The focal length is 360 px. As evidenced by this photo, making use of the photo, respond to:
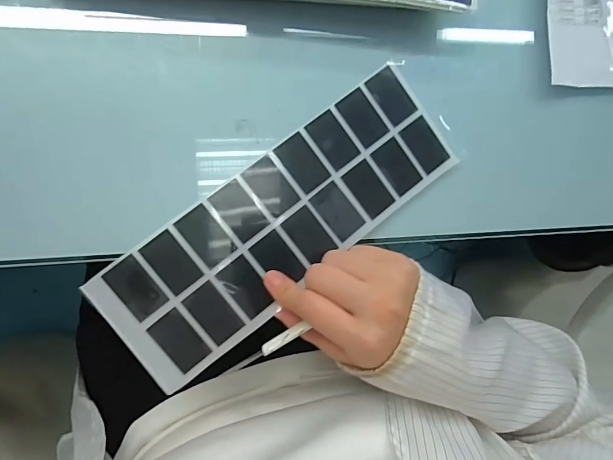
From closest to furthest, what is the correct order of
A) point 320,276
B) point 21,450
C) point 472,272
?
point 320,276 < point 21,450 < point 472,272

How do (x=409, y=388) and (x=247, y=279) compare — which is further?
(x=247, y=279)

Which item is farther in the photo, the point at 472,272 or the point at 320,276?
the point at 472,272

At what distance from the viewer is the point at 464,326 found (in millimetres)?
232

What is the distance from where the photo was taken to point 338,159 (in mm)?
268

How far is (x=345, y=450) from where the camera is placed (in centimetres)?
22.3

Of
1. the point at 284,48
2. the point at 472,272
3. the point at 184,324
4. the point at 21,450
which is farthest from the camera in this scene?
the point at 472,272

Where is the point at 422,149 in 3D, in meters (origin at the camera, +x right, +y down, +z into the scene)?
(0.090, -0.063, 0.280)

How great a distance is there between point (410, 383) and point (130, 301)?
0.617 feet

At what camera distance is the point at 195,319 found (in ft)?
0.810

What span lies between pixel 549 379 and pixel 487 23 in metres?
0.312

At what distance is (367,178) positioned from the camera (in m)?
0.271

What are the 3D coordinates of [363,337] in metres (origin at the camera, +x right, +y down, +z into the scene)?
(0.032, 0.060, 0.201)

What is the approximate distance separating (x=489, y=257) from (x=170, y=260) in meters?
0.937

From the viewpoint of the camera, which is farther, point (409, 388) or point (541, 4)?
point (541, 4)

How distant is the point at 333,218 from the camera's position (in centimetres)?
26.6

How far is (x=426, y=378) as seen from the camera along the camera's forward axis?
219mm

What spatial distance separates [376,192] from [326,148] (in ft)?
0.166

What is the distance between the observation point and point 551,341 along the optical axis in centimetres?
33.5

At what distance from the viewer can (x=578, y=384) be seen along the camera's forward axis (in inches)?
11.48

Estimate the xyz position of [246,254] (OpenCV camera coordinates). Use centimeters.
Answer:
(-4.2, 1.7, 25.3)

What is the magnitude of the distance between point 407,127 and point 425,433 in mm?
216

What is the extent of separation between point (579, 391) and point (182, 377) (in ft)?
1.005
